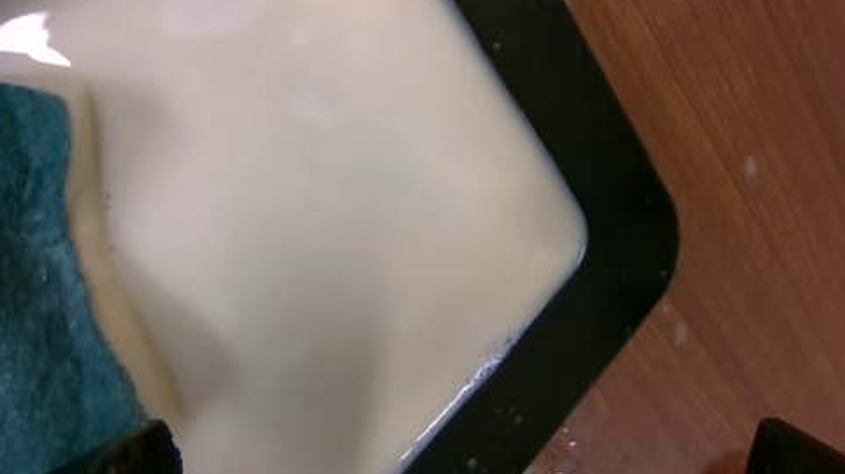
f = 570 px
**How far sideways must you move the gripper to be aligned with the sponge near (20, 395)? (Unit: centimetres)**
That's 9.9cm left.

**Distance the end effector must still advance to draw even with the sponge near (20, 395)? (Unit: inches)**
1.1in from the fingertips.

